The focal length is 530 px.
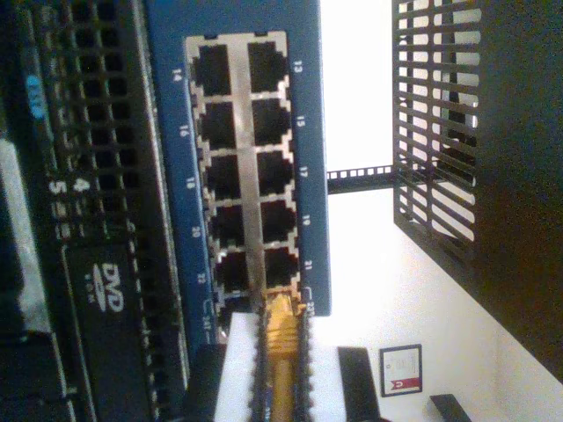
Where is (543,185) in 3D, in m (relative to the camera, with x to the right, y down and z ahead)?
(0.145, -0.013, 0.307)

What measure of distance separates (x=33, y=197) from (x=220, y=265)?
2.05 inches

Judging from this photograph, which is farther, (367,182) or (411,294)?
(411,294)

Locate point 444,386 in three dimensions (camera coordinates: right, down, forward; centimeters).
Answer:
(87.9, 99.5, 302.6)

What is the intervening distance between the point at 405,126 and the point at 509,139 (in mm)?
202

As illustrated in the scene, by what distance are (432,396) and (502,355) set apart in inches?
18.25

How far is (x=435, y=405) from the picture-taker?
3.035 metres

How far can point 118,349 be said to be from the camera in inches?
5.65

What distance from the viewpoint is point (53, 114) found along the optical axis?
0.410ft

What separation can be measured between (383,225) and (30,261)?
2624 mm

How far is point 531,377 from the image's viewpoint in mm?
2786

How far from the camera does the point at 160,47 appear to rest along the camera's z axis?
0.134m

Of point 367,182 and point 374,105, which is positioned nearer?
point 367,182

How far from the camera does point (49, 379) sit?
142mm

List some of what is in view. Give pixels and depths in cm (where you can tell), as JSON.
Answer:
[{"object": "black grille", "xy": [440, 158], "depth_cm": 45.4}, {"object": "DVD logo", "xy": [111, 294], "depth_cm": 13.9}, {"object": "cable", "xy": [282, 352]}]

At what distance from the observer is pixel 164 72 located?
136mm

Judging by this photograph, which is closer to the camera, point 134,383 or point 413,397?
point 134,383

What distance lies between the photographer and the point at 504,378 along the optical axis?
308.0cm
